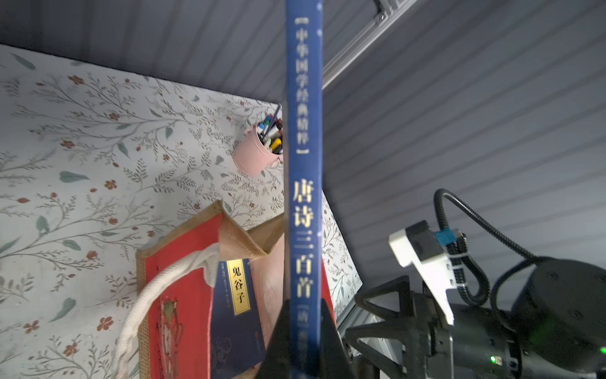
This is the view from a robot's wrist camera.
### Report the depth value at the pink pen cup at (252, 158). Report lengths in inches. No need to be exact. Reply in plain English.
The pink pen cup at (252, 158) sits 21 in from the camera.

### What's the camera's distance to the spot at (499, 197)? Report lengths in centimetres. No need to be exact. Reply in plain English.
From where the picture was taken, the spot at (499, 197) is about 53 cm away.

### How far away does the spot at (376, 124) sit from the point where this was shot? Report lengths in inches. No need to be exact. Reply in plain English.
The distance from the camera to the spot at (376, 124) is 27 in.

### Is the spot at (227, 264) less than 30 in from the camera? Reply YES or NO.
YES

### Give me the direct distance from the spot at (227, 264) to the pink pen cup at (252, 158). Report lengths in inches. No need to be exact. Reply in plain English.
The actual distance between the spot at (227, 264) and the pink pen cup at (252, 158) is close to 10 in.

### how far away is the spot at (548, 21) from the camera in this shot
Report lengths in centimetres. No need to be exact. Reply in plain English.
Seen from the camera, the spot at (548, 21) lies at a depth of 45 cm.

